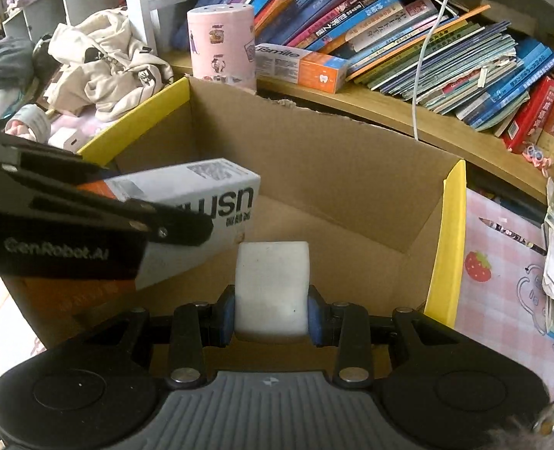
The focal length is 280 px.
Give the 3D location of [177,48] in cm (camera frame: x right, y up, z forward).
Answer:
(-19.7, 35.5, 47.3)

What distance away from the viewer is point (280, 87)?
380 mm

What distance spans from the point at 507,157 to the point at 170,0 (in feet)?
2.020

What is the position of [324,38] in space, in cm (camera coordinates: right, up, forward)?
(7.2, 27.6, 35.7)

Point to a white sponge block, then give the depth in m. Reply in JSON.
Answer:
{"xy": [272, 287], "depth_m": 0.129}

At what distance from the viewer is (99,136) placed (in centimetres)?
16.8

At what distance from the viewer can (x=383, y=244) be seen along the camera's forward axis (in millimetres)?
258

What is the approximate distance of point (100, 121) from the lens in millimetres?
396

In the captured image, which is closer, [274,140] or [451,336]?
[451,336]

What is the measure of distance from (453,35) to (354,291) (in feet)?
1.144

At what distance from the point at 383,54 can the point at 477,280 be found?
0.314 meters

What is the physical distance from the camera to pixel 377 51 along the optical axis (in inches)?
13.18

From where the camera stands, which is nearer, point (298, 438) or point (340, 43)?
point (298, 438)

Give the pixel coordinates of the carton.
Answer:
[231,231]

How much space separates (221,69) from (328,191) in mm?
199

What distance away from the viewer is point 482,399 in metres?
0.040

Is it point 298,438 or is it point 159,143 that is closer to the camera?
point 298,438

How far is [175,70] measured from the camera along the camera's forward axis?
436 mm

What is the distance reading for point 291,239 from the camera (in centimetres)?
26.3
